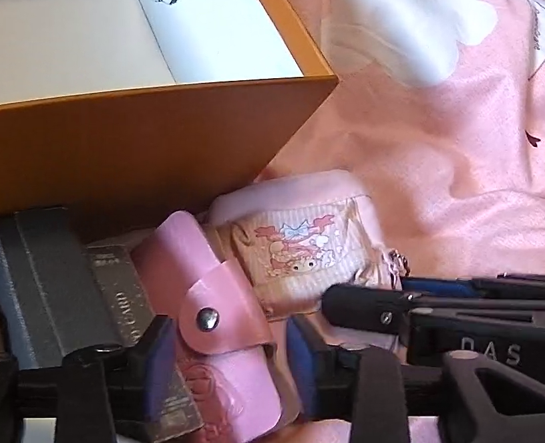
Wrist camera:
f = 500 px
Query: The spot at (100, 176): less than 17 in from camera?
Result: Yes.
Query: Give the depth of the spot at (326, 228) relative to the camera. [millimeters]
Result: 236
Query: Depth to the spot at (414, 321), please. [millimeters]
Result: 168
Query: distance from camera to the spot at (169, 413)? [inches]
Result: 6.8
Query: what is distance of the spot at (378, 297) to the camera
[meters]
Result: 0.199
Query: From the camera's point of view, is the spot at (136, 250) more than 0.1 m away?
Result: Yes.
